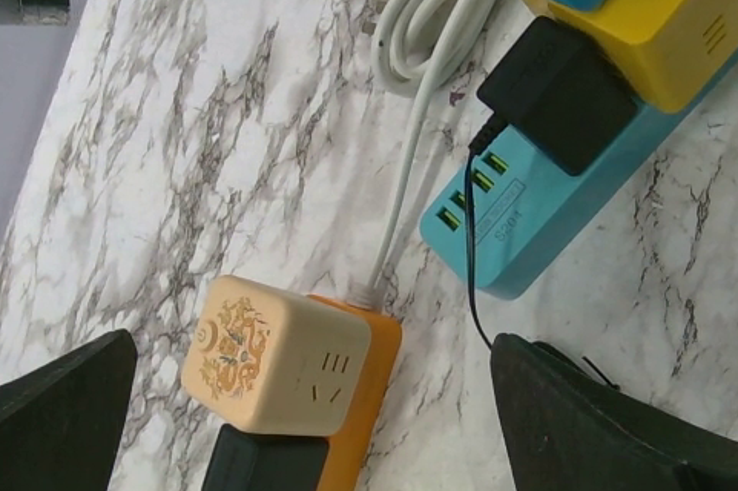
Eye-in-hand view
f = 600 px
Which side of the black adapter located at (554, 86), left or right from the camera's view, can a gripper come in from sideways with no risk of bumping the cream cube socket located at (275, 358)?
Answer:
Right.
If the black adapter located at (554, 86) were shoved sideways into the cream cube socket located at (275, 358), which side of the black adapter located at (554, 86) would take the hit, right or left, as the camera sees it?
Answer:
Left.
If y counts upward from the bottom of the image, does max(y of the black adapter located at (554, 86), y of the teal power strip located at (534, 207)) equal the y of the black adapter located at (554, 86)?
Answer:
Yes.
